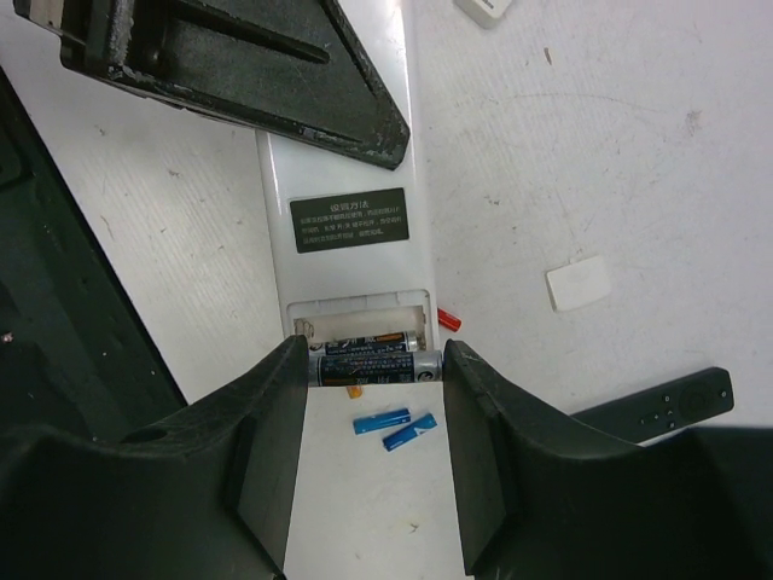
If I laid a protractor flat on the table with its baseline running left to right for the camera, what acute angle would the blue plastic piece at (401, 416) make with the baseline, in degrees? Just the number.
9

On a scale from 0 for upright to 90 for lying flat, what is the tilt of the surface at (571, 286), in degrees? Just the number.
86

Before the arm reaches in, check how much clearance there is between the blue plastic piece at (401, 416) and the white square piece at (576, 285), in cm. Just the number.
13.7

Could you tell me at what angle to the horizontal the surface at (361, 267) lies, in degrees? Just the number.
8

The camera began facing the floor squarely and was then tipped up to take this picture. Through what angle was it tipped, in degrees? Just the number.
11

